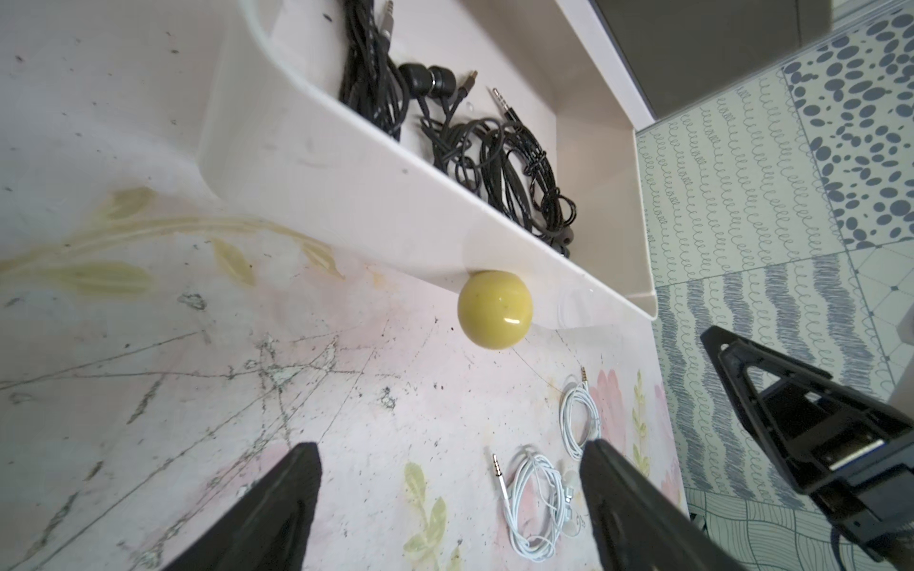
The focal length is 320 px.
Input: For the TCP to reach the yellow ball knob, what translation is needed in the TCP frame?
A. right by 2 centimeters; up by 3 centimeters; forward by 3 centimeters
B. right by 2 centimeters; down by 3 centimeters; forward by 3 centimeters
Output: A
